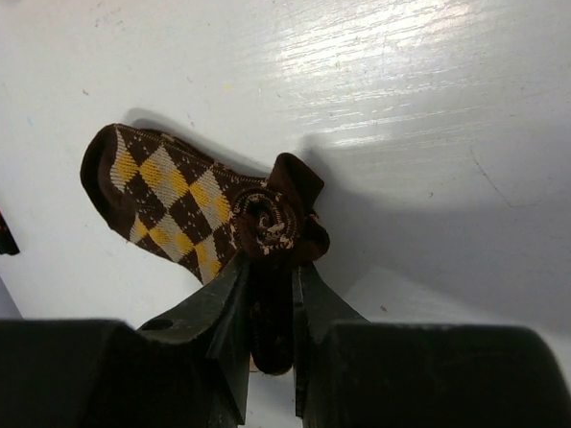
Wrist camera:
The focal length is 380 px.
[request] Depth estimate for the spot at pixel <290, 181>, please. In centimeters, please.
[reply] I'd estimate 14.3 cm.
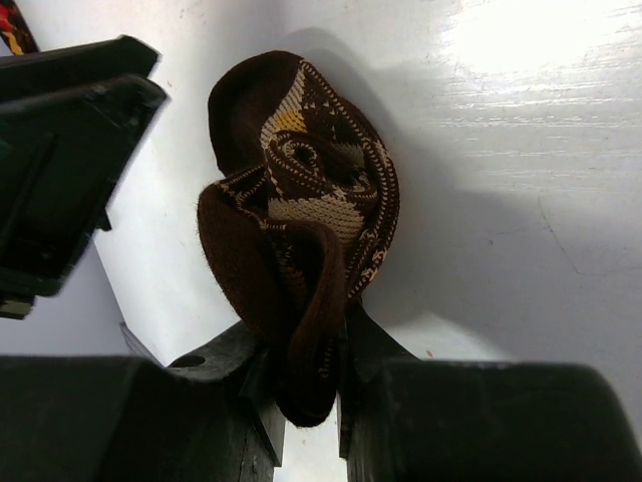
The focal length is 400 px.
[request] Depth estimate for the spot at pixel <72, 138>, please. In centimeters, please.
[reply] I'd estimate 12.9 cm.
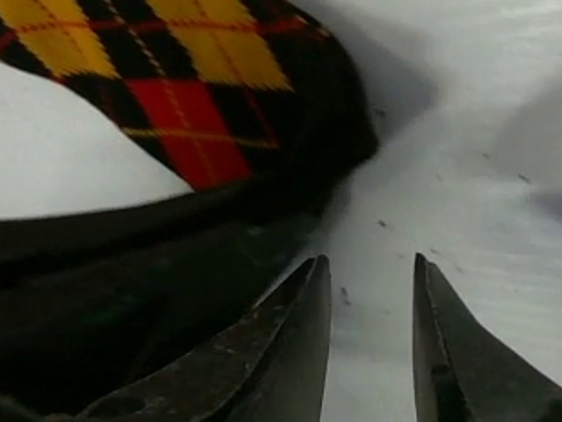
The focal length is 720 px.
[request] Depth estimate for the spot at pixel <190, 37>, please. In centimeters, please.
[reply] I'd estimate 20.4 cm.
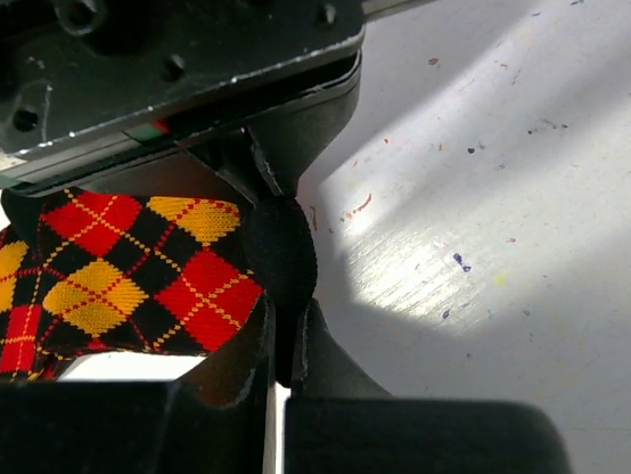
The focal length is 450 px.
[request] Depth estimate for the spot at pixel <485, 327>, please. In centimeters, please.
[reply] I'd estimate 12.8 cm.
